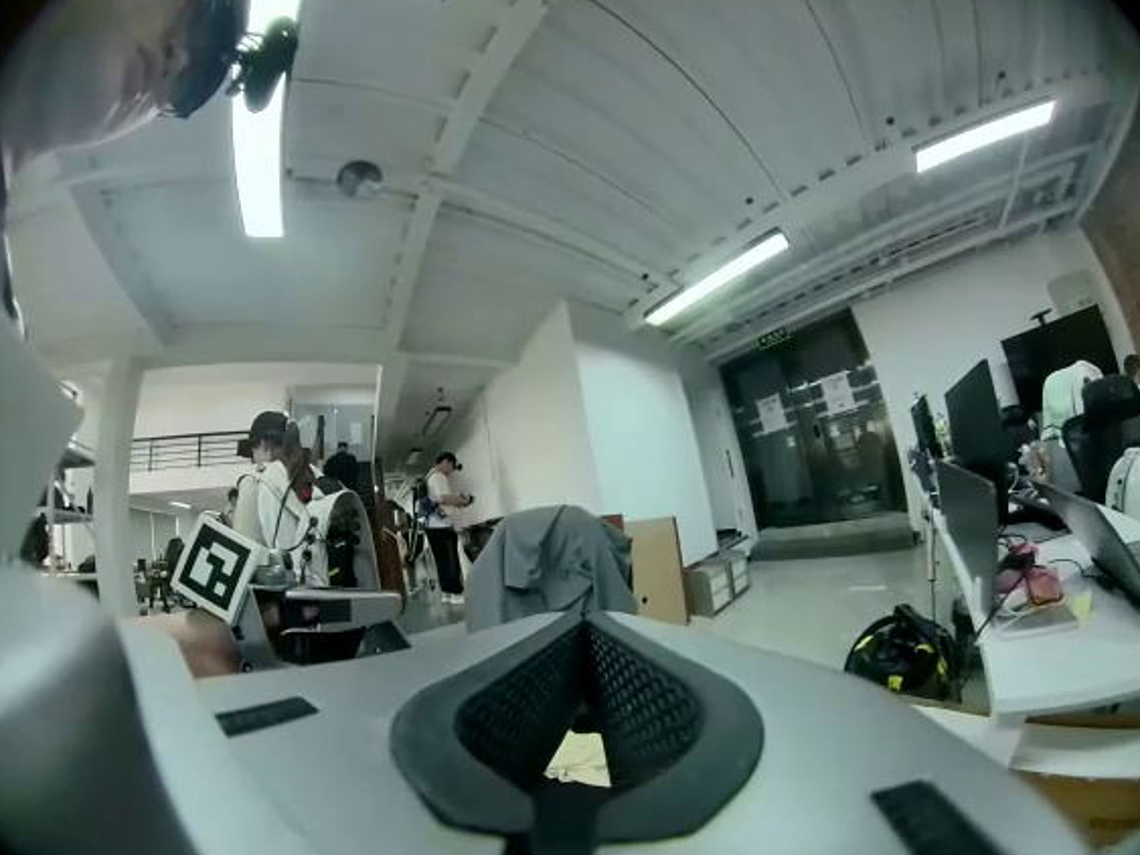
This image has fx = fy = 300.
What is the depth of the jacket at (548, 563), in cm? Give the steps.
True span ≈ 51.9 cm
Opposite edges: (468, 573), (631, 554)
Span in pixels = √((631 - 468)² + (573 - 554)²) = 164 px
Distance = focal length · true span / span in pixels = 300 · 51.9 / 164 = 94.9 cm
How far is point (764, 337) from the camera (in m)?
2.984
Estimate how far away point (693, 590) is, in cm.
243.2
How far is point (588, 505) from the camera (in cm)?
240.4
